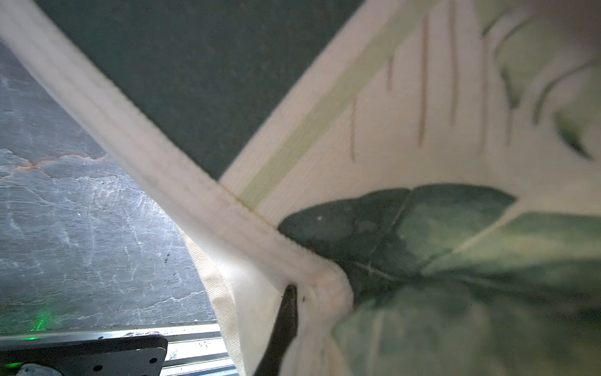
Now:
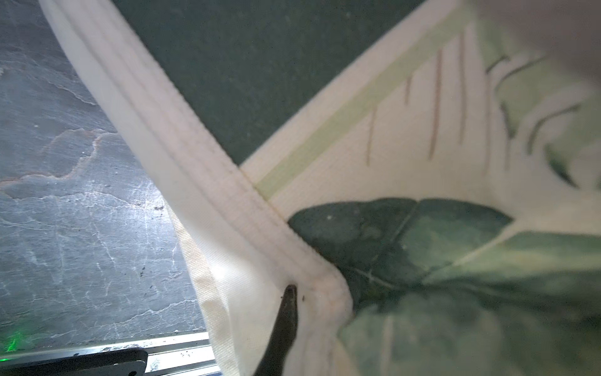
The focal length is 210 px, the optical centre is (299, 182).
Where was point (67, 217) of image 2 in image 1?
[99, 199]
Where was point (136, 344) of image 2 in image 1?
[157, 331]
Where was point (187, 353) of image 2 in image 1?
[204, 344]
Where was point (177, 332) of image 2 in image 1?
[196, 321]
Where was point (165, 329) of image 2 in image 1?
[185, 317]
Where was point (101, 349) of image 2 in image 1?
[124, 334]
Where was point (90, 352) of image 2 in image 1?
[114, 336]
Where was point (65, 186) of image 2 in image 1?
[100, 168]
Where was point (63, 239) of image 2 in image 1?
[95, 221]
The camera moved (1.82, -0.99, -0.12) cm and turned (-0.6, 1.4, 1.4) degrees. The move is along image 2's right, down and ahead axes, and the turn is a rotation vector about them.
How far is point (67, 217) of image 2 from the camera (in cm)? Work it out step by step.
Match in image 1: (99, 199)
Lens distortion: small
Corrected for the turn = (99, 199) rotated by (0.6, -1.4, -1.4) degrees = (90, 202)
Disparity in x = 90 - 67 = 23 px
Pixels from centre = 90 - 299 = -209 px
Depth = (focal length * move right - pixels from centre * move ahead) / disparity = (210 * 1.82 - (-209) * (-0.12)) / 23 = (382.2 - 25.08) / 23 = 357.12 / 23 = 15.5 cm
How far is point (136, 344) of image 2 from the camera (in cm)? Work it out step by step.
Match in image 1: (157, 331)
Lens distortion: small, but non-square pixels can throw off triangulation
Depth by eye ≈ 20.0 cm
